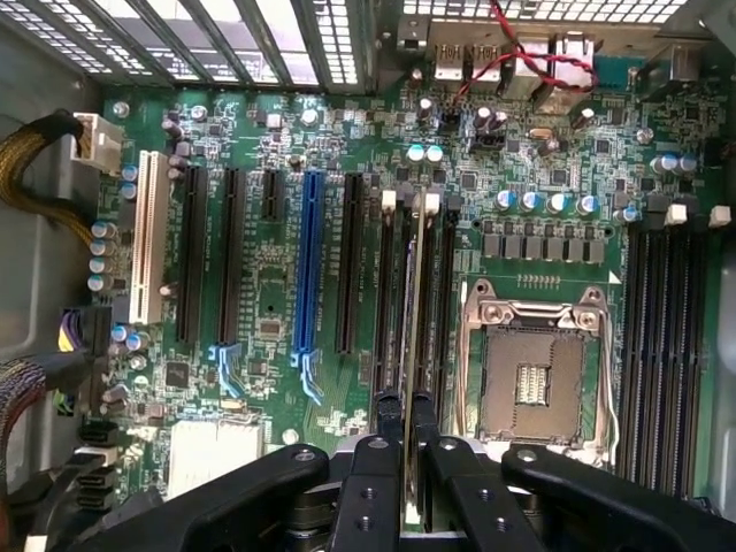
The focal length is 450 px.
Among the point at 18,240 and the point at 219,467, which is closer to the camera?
the point at 18,240

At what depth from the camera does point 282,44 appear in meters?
0.189

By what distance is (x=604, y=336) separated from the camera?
0.725 ft

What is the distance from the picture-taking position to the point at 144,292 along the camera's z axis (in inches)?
8.66

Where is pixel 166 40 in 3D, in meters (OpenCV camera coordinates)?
(-0.085, -0.102, 0.190)

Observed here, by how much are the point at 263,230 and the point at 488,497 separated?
179 millimetres

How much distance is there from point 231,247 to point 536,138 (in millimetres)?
163

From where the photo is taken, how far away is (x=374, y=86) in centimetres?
22.6

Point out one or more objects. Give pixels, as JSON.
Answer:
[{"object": "ram", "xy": [413, 300]}]

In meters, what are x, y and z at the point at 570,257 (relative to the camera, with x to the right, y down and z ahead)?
(0.100, -0.012, 0.220)

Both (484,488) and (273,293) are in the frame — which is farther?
(273,293)

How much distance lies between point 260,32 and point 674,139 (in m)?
0.205

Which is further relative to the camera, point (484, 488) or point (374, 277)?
point (374, 277)

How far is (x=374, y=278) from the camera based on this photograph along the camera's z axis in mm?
230

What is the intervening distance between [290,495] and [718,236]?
240mm

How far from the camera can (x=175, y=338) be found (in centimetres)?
22.3

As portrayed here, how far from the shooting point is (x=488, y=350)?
0.743ft

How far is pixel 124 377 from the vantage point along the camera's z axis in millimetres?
235
